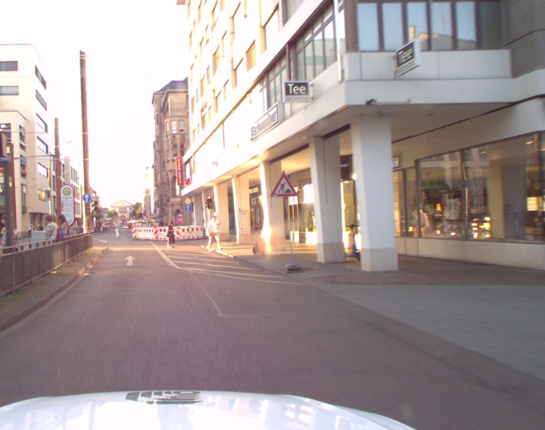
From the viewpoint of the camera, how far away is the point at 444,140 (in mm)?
16007

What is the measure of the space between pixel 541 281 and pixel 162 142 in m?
72.3

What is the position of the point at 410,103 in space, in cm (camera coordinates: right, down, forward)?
(315, -270, 1247)

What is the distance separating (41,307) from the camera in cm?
773

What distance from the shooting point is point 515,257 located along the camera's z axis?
44.9ft

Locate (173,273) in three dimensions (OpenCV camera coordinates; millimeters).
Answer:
(-3115, 1773, 13728)

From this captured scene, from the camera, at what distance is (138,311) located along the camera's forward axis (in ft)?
25.0

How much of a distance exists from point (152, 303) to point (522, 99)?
10447 millimetres

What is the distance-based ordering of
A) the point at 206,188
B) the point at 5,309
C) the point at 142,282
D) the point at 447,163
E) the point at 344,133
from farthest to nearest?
the point at 206,188 → the point at 447,163 → the point at 344,133 → the point at 142,282 → the point at 5,309

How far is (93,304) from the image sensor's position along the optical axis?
8.18 meters

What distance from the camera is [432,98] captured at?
41.6 feet

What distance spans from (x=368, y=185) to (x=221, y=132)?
1594 cm

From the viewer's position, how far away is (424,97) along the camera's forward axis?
12.6m

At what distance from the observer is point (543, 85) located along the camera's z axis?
12.7m

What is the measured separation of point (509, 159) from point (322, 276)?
29.9 ft

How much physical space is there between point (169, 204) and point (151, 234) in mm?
40149

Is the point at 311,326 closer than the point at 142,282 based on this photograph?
Yes

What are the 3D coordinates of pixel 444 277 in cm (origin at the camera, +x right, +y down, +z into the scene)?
(374, 145, 1195)

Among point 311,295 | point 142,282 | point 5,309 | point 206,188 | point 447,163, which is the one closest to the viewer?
point 5,309

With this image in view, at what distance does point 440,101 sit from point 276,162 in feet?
30.4

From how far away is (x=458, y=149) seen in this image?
15.4 m

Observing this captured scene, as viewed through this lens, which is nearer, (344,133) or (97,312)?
(97,312)

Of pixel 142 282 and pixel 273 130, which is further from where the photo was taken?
pixel 273 130
